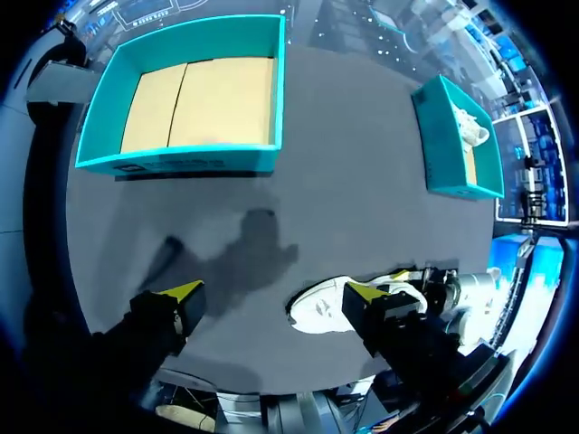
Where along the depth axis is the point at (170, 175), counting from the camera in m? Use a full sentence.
The range from the camera to the point at (170, 175) is 0.330 m.
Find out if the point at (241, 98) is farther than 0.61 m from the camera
nope
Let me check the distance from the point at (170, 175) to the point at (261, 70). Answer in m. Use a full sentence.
A straight line from the point at (170, 175) to the point at (261, 70) would be 0.300 m long.
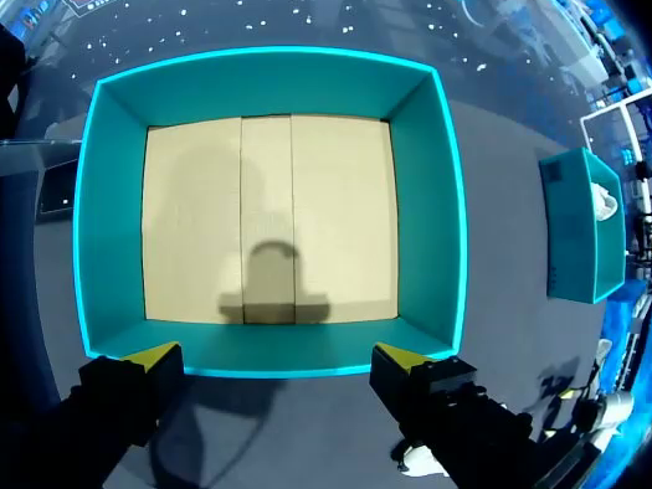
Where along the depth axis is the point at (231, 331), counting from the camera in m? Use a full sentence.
The range from the camera to the point at (231, 331) is 0.282 m.
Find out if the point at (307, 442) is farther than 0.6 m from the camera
nope
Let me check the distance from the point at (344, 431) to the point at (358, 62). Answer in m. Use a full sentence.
A straight line from the point at (344, 431) to the point at (358, 62) would be 0.497 m long.
